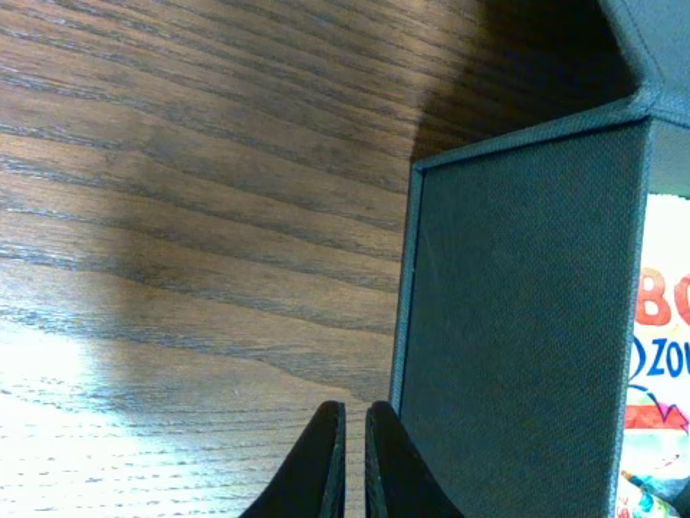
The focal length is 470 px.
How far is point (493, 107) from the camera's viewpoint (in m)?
0.168

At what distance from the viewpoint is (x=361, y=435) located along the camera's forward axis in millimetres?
153

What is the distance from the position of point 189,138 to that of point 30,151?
37mm

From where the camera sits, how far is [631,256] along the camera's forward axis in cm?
8.5

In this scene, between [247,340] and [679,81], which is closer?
[679,81]

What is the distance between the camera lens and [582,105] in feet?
0.608

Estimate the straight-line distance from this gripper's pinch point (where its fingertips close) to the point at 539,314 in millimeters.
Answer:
49

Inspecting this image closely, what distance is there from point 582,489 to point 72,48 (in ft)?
0.502

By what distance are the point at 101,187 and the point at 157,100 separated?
0.090 ft

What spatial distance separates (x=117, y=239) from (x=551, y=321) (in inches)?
4.27

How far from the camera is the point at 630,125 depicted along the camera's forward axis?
8.7 centimetres

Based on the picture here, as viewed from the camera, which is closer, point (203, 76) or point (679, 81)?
point (679, 81)

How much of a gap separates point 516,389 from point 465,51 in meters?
0.116

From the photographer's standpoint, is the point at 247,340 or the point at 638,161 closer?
the point at 638,161

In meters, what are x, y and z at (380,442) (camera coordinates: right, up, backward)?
(0.006, -0.029, -0.073)

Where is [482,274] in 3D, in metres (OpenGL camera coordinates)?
(0.036, -0.004, -0.122)

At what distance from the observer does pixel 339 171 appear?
0.479 feet

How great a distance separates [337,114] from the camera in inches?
5.70

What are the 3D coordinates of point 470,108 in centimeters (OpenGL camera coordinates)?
(4.4, 5.3, -16.4)

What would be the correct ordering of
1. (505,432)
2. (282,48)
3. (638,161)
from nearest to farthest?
1. (638,161)
2. (505,432)
3. (282,48)

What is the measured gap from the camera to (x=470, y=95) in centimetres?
16.4

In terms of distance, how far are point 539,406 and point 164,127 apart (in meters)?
0.116

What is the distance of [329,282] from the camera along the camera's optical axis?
0.147 meters

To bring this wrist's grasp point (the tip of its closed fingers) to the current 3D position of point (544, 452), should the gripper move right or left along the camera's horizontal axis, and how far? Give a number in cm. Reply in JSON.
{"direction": "right", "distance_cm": 4.2}

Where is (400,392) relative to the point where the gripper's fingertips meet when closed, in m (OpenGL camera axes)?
(0.018, -0.010, -0.060)

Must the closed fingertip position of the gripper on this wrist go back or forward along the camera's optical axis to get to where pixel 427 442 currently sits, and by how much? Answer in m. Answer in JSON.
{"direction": "forward", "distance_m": 0.044}

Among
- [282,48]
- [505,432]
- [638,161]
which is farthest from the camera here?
[282,48]
